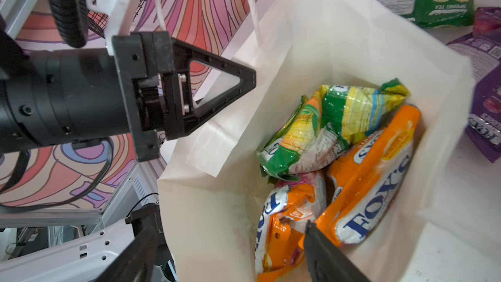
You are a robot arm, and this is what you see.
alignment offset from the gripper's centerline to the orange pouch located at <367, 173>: Right 12.3 cm, down 2.3 cm.
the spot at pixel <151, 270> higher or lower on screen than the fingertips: Lower.
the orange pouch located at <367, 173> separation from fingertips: 14.7 cm.
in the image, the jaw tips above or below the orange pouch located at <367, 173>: Below.
